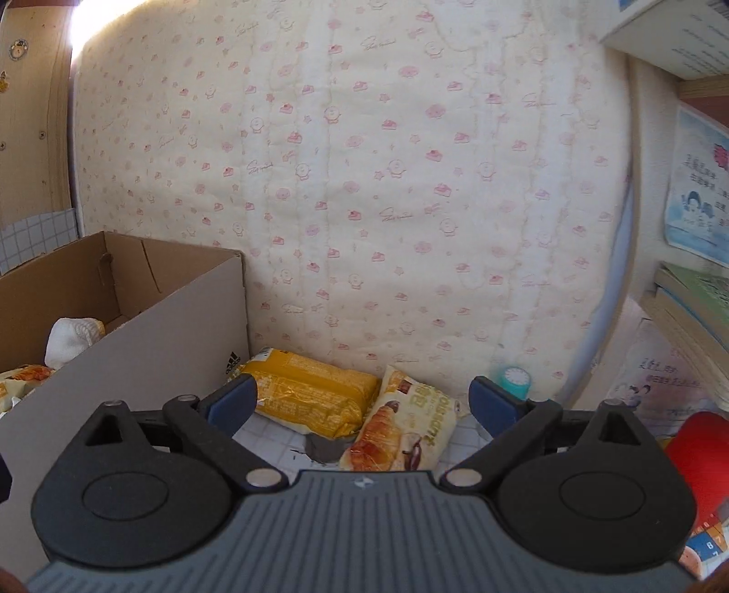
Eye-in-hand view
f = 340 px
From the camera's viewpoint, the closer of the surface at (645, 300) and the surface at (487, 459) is the surface at (487, 459).
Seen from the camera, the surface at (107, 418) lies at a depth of 0.067 m.
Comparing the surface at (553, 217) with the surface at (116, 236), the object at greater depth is the surface at (116, 236).
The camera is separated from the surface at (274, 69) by 0.200 m.
